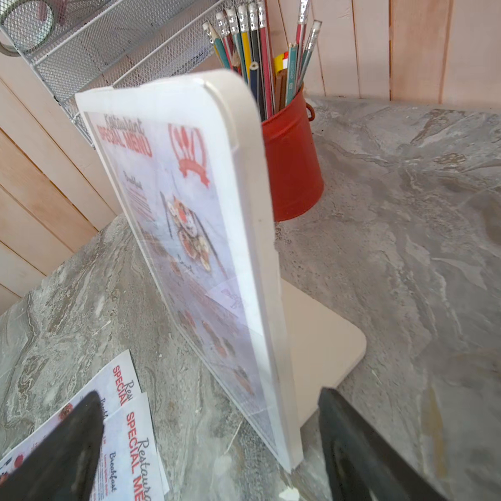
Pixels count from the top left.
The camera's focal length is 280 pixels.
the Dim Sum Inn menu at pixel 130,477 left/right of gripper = Left.
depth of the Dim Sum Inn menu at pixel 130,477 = 23.4 centimeters.
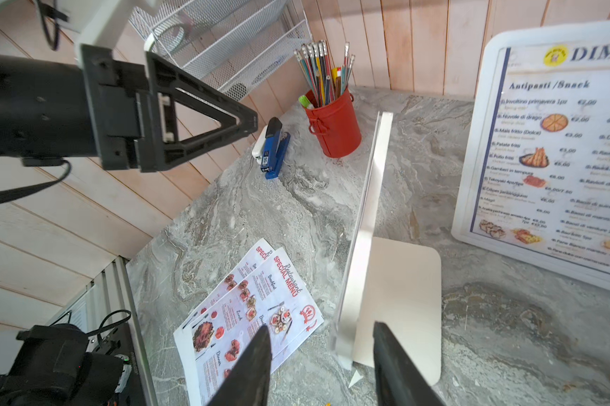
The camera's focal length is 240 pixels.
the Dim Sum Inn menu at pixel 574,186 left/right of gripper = Right.
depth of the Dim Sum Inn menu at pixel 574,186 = 21.6 centimeters.
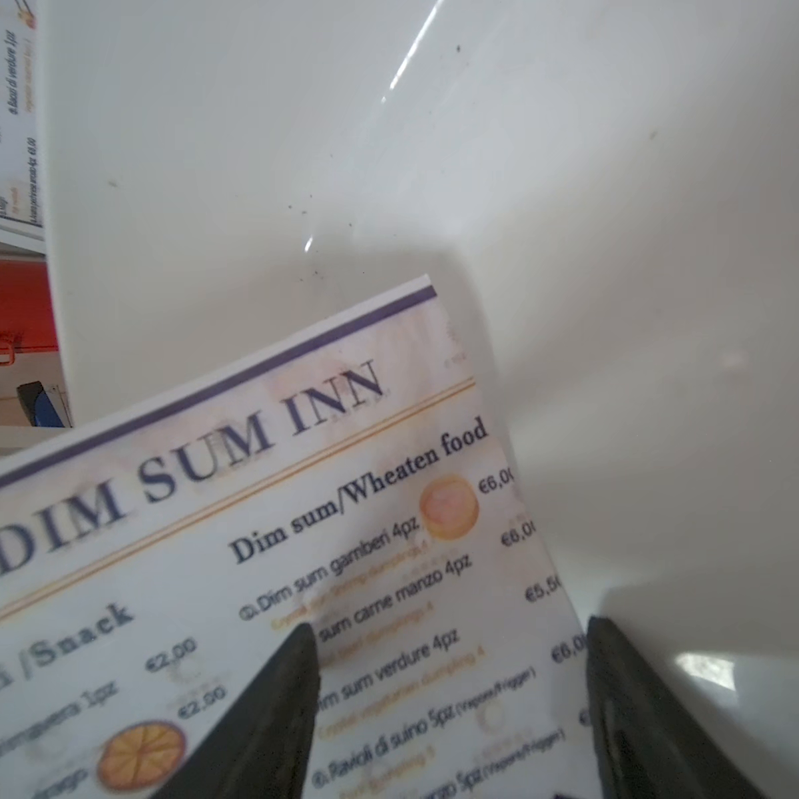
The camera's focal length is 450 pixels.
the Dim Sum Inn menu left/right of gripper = Left.
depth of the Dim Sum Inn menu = 9.6 centimeters.
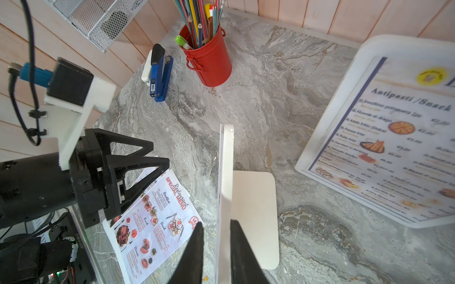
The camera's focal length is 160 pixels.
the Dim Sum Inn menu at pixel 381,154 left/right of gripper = Right.
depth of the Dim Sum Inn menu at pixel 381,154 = 18.0 centimeters.
